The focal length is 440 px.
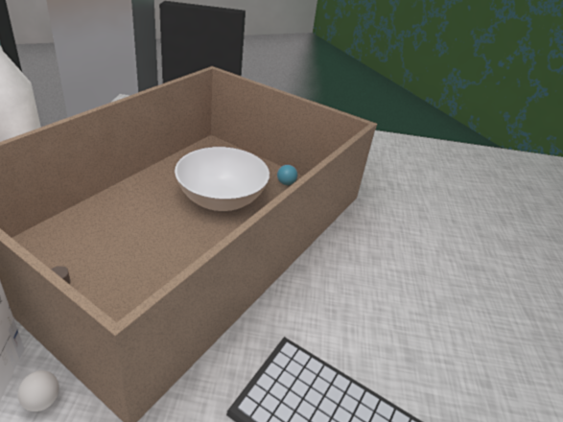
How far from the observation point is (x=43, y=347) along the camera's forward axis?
55.9cm

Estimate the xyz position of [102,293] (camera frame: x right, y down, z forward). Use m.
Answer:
(-0.266, 0.122, 0.637)

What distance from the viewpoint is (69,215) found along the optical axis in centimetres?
76.2

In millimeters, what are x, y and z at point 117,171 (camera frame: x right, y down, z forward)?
(-324, -79, 840)

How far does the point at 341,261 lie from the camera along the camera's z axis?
76.1 cm

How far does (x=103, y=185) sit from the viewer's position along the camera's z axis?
824mm

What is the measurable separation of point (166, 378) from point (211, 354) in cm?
7.9

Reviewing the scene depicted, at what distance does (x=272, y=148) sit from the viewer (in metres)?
0.966

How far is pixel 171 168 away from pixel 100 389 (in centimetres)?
51.6

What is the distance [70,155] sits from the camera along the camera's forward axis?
2.394ft

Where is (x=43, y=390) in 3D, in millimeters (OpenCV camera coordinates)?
(-265, 200, 479)

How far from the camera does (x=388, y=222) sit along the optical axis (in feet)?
2.832

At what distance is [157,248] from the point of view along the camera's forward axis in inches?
28.49

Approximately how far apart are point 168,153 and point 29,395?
581mm

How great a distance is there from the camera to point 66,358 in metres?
0.521

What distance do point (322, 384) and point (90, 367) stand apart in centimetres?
27.6
